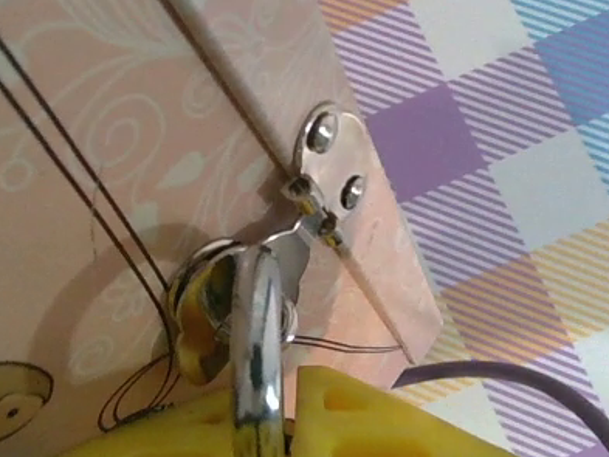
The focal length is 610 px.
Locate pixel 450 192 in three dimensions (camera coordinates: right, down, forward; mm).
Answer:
(136, -34, 580)

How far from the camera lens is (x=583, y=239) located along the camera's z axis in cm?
57.4

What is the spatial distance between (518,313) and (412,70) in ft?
0.81

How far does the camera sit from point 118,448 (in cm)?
7.0

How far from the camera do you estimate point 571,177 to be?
0.58 metres

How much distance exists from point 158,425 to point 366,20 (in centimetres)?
56.5

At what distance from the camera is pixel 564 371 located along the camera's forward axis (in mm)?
573

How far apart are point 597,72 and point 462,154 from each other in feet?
0.48

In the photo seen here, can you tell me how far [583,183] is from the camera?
22.65 inches

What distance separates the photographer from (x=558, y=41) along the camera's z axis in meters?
0.58

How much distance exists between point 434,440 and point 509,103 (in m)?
0.56

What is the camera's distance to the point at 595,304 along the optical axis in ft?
1.88

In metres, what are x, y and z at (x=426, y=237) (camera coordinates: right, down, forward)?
(0.114, 0.008, 0.580)

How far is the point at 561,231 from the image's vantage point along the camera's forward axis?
22.65 inches

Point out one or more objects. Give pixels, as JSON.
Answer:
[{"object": "purple cable", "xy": [584, 412]}, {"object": "clasp", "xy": [323, 141]}, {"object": "padlock", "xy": [191, 321]}]
